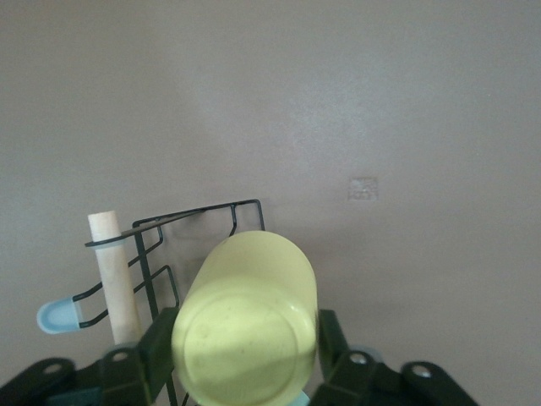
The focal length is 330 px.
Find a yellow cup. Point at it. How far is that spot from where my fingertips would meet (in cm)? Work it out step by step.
Where the fingertips would meet: pixel (251, 323), depth ~ 16.4 cm
Yellow cup: pixel (243, 340), depth ~ 12.4 cm
Forward = object depth - fingertip depth = 12.4 - 16.4 = -4.0 cm
Right of the fingertips ~ 0.0 cm
Down from the fingertips ~ -0.8 cm
Distance = sqrt(forward**2 + right**2 + down**2) = sqrt((-4.0)**2 + 0.0**2 + (-0.8)**2) = 4.1 cm
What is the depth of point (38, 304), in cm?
35.6
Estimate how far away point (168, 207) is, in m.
0.340
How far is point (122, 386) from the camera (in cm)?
9.5
